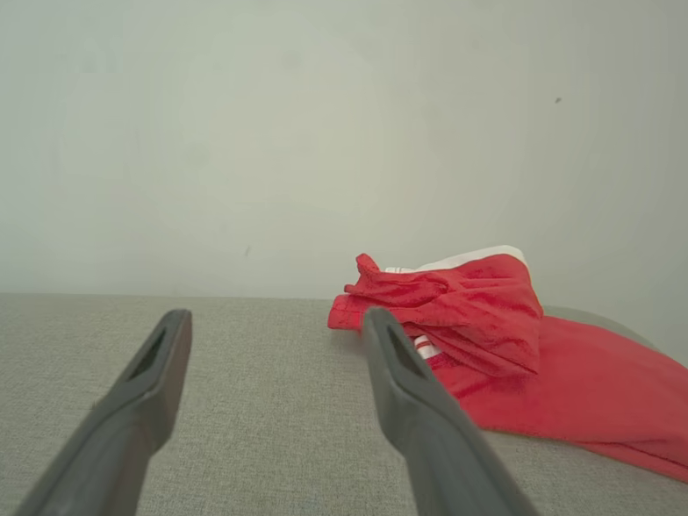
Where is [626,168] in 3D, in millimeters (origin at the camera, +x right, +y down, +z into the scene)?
(352, -111, 588)

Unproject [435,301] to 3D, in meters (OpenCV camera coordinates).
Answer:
(0.063, 0.031, 0.313)

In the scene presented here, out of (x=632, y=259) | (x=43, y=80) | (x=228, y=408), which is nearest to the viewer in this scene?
(x=228, y=408)

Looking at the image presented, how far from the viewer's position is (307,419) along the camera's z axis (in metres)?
0.290

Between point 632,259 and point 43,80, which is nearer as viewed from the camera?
point 43,80

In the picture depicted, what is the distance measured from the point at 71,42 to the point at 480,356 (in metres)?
0.563

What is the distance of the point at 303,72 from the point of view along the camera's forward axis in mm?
518

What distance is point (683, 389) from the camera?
34.1cm

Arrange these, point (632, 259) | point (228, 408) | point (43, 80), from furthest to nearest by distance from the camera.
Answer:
point (632, 259)
point (43, 80)
point (228, 408)

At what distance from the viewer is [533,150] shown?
22.53 inches

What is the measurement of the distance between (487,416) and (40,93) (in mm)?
610

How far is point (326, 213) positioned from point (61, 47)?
0.385 meters

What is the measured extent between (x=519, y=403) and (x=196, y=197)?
449 millimetres

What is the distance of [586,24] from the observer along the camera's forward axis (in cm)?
52.5

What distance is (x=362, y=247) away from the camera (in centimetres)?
61.0

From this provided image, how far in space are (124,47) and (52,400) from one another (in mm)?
415

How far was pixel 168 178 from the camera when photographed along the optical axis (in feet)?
1.827

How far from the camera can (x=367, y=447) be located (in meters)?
0.274

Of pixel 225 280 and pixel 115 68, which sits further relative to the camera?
pixel 225 280

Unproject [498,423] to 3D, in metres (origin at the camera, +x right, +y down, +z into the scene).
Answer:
(0.104, 0.113, 0.304)

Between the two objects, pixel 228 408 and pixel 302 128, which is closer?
pixel 228 408

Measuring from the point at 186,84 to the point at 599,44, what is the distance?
0.484m

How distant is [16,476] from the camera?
22.8cm
